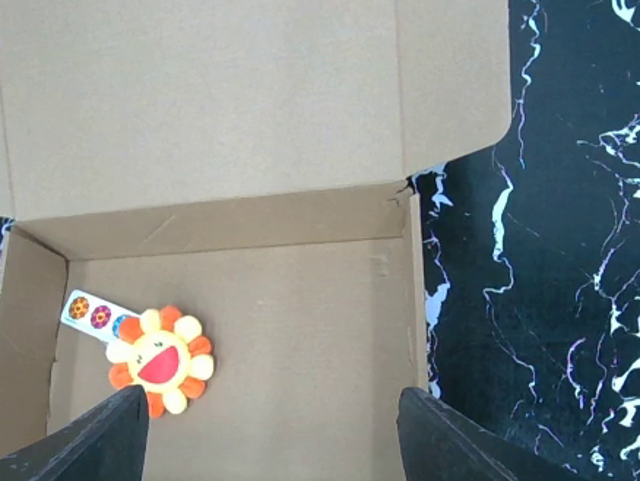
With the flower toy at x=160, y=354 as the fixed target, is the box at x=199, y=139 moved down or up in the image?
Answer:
down
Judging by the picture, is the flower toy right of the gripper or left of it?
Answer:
left
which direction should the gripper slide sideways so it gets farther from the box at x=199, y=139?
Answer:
right
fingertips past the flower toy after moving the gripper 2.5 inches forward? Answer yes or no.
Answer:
no
